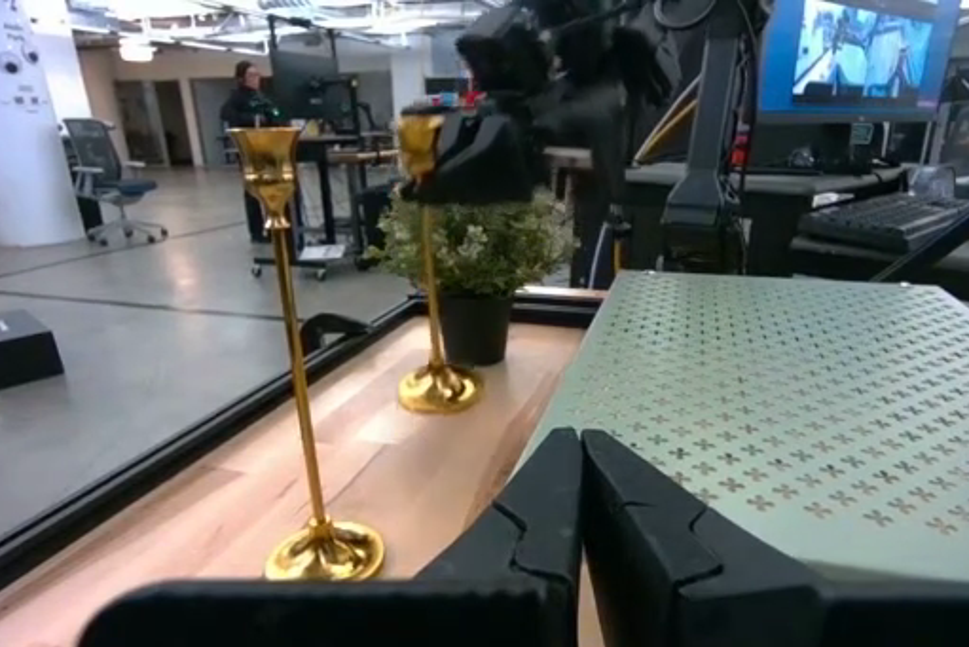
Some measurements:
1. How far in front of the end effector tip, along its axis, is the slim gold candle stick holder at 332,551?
Something like 20.4 centimetres.
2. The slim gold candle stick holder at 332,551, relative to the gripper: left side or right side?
It's left for the slim gold candle stick holder at 332,551.
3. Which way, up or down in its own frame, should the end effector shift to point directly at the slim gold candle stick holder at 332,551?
For pointing at the slim gold candle stick holder at 332,551, the required vertical shift in the tool frame is down.
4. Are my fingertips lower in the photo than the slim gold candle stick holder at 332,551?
No.
